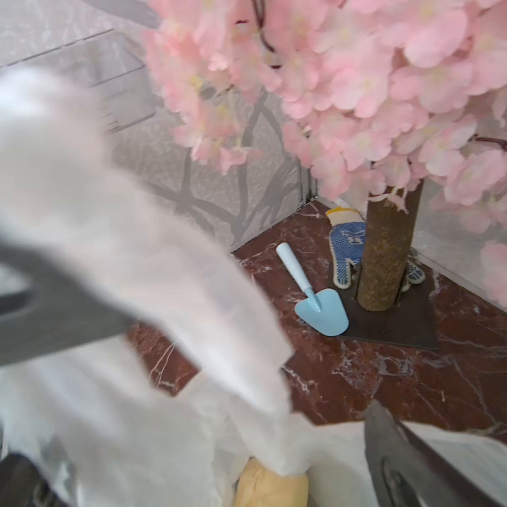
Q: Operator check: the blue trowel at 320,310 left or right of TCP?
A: right
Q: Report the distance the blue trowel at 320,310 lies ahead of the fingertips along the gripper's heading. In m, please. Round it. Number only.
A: 0.32
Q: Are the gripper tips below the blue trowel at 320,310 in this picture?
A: yes
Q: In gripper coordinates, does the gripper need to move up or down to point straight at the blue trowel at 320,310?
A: down
